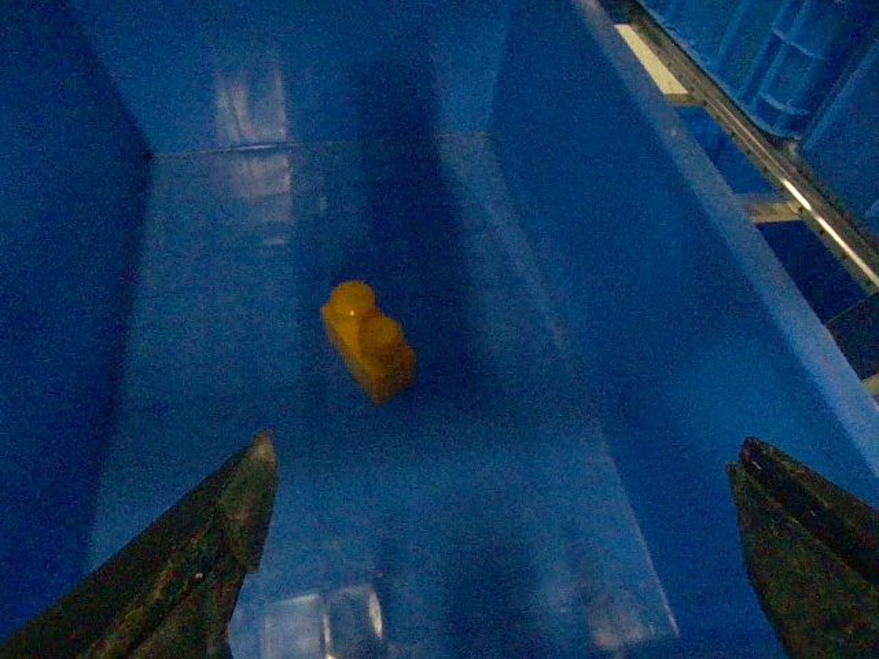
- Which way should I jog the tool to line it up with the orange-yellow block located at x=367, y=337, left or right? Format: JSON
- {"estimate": "left"}
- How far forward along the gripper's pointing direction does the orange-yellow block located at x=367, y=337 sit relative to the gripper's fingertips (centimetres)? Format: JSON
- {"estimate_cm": 21.8}
